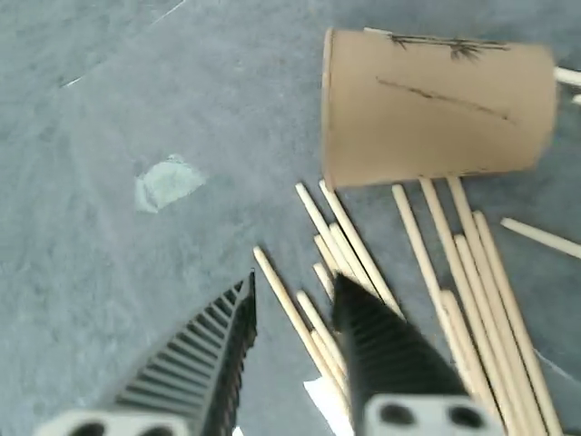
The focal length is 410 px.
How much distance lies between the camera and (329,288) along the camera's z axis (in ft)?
0.762

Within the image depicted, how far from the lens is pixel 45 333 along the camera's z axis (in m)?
0.287

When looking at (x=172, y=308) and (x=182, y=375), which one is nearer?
(x=182, y=375)

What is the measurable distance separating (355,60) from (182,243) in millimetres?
157

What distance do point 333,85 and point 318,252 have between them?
106mm

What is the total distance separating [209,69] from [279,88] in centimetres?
4.7

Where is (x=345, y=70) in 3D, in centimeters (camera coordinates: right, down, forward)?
(2.1, -5.5, 15.3)

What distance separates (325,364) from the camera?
23.2cm

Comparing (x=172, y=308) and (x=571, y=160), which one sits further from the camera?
(x=172, y=308)

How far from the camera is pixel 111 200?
0.271 metres

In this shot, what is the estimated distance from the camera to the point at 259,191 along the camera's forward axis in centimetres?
24.3

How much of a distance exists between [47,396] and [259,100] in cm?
25.1

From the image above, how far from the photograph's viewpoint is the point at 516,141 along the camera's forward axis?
15.6cm

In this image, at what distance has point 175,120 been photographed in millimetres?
257

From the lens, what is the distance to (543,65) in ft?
0.497

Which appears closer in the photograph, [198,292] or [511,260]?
[511,260]

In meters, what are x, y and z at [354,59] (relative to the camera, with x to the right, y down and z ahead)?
(0.025, -0.059, 0.153)
